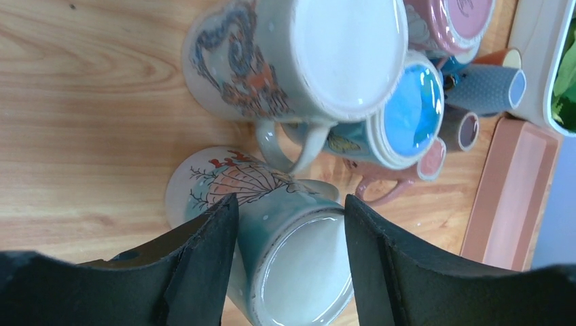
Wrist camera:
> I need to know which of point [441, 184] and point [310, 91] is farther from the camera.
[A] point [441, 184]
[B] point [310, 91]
A
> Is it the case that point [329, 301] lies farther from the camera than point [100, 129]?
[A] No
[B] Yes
A
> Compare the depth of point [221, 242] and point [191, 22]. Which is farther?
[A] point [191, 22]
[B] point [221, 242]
A
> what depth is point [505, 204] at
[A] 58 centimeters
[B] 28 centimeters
A
